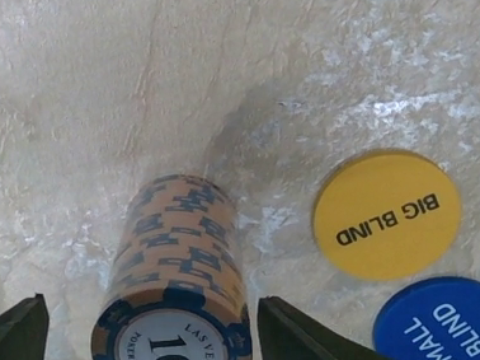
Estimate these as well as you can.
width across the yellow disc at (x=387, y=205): 4.8 centimetres.
